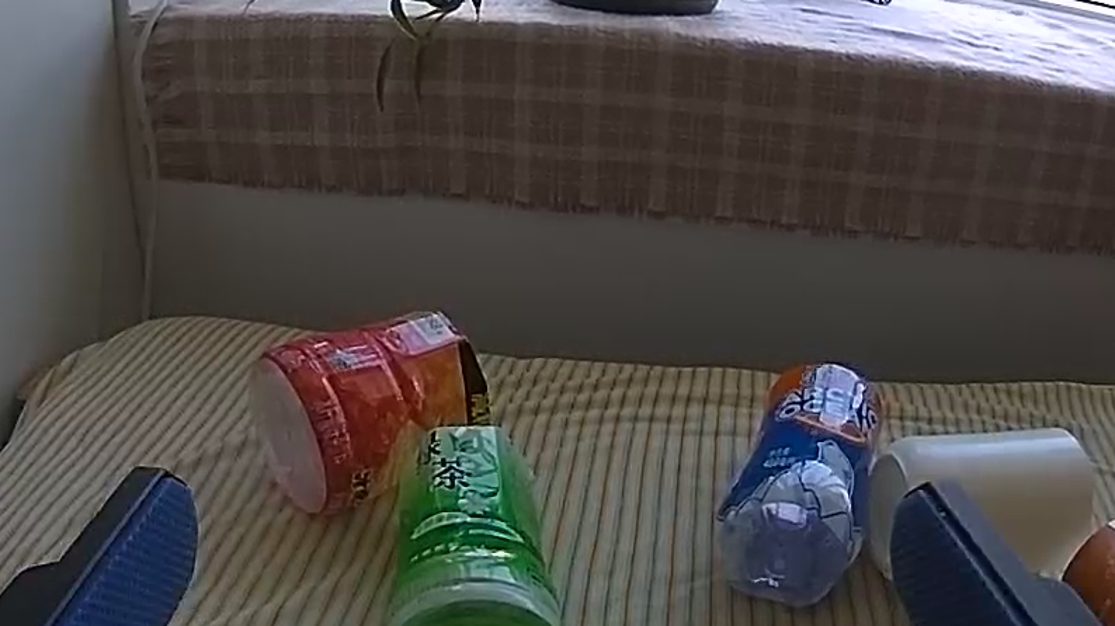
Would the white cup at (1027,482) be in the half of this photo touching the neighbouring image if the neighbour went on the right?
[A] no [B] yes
B
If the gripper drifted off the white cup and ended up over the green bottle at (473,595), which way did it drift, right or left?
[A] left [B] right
A
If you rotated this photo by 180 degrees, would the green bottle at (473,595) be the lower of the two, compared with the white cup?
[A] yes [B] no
B
